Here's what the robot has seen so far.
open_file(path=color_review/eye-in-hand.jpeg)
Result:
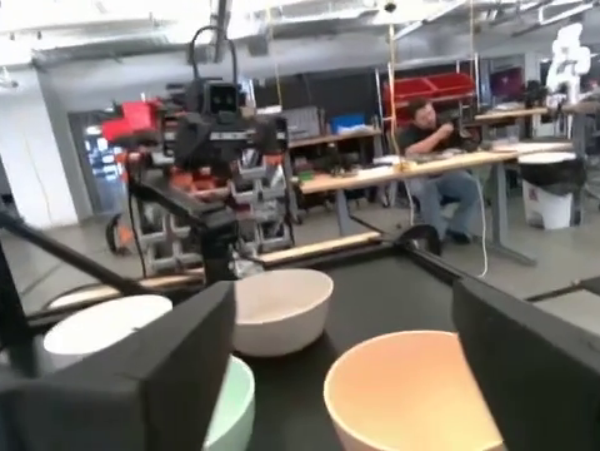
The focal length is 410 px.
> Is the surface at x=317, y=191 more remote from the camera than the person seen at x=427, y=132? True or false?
False
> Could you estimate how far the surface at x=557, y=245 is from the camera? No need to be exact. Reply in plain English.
Roughly 9 ft.
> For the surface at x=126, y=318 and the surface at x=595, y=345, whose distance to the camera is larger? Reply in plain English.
It would be the surface at x=126, y=318.
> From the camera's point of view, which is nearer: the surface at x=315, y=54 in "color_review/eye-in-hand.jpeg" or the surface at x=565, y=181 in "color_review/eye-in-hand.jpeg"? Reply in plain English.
The nearer one is the surface at x=565, y=181 in "color_review/eye-in-hand.jpeg".
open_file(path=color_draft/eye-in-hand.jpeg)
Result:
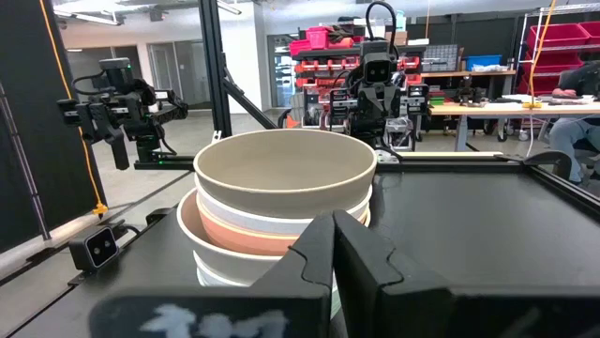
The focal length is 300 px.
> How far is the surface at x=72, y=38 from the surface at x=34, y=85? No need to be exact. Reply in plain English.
12 ft or so.
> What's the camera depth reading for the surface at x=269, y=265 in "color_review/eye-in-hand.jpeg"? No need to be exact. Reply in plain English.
About 3 ft from the camera.
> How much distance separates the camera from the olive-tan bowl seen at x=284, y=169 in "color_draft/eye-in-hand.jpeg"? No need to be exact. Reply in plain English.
The olive-tan bowl seen at x=284, y=169 in "color_draft/eye-in-hand.jpeg" sits about 1 ft away.
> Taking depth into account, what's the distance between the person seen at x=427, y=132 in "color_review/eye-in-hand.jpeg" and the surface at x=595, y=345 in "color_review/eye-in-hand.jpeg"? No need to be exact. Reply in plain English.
Approximately 10 ft.
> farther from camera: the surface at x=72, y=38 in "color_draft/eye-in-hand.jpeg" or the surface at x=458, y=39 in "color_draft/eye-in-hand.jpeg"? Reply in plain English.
It would be the surface at x=72, y=38 in "color_draft/eye-in-hand.jpeg".
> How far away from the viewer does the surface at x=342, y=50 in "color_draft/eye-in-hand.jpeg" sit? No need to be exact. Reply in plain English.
About 7 ft.
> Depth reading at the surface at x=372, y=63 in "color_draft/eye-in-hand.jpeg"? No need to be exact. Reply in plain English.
The surface at x=372, y=63 in "color_draft/eye-in-hand.jpeg" sits about 2 ft away.
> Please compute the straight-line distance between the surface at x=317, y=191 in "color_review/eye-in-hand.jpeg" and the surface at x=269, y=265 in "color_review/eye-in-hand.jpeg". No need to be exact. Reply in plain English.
5 ft
